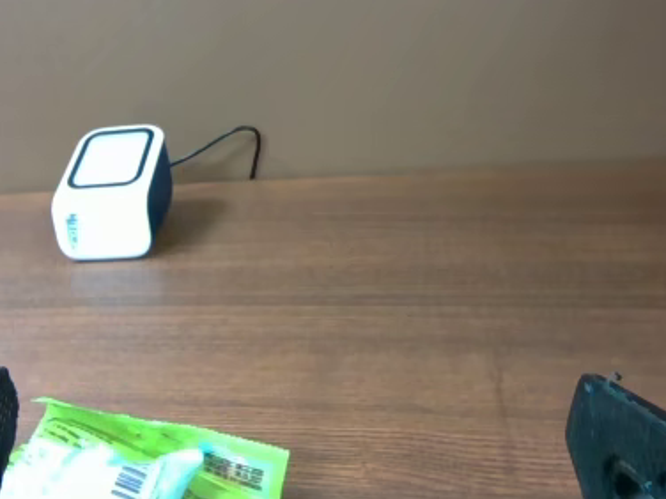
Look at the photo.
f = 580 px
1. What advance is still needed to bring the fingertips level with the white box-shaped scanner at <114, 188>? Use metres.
0.386 metres
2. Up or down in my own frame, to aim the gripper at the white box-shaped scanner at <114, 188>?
Down
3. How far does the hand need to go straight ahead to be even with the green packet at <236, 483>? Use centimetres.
11.2 centimetres
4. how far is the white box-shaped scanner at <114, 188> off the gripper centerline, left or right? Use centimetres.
15.9 centimetres to the left
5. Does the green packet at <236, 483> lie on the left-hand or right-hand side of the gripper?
Left
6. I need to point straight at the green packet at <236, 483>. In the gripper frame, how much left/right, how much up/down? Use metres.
0.027 metres to the left and 0.163 metres down
